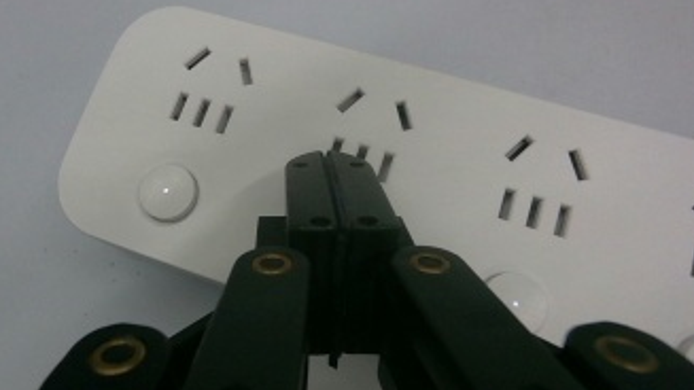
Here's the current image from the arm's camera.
Tell me how wide the round button @ (168,189) is.
1.4 centimetres.

How far does the power strip @ (584,204) lie from the point of view of this shot?
10.8 centimetres.

